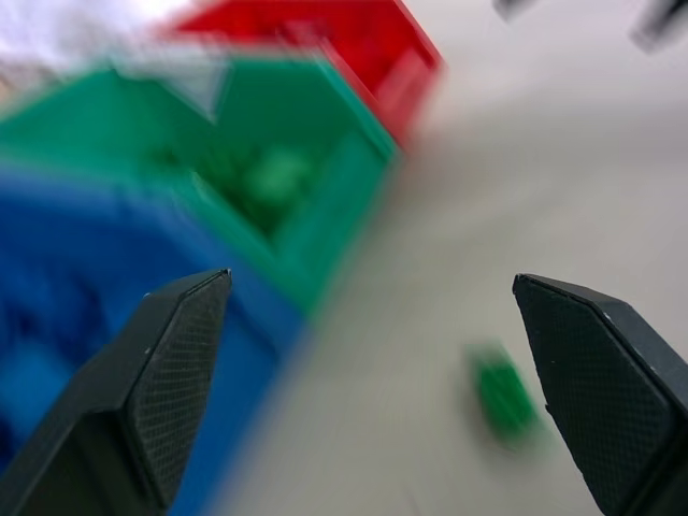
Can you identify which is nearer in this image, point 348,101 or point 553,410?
point 553,410

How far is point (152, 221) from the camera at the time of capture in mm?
155

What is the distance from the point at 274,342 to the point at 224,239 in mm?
46

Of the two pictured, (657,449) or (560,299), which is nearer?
(657,449)

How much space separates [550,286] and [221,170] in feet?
0.771

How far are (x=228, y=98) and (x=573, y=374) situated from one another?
25.2cm

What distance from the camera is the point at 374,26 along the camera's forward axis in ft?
1.076

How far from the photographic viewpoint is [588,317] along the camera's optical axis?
0.073 meters

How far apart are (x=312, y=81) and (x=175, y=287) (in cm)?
18.2

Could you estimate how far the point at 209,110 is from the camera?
279 millimetres

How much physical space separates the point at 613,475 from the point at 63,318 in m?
0.227

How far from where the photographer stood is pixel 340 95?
22.9cm

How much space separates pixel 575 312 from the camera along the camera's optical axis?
7.7 cm

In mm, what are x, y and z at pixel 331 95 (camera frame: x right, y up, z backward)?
(-6, 90, -232)

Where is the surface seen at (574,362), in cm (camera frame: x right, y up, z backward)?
(4.2, -1.9, -7.7)

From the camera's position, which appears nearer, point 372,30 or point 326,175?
point 326,175

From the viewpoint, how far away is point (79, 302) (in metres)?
0.209

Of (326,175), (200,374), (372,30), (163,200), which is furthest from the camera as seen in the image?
(372,30)

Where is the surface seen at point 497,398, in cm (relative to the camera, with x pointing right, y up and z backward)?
(6.1, -5.5, -16.8)

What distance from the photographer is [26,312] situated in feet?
0.669

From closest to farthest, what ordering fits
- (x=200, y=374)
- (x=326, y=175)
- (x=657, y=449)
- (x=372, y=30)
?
(x=657, y=449)
(x=200, y=374)
(x=326, y=175)
(x=372, y=30)

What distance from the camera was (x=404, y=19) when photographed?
313 millimetres

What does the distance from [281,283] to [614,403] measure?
130 mm
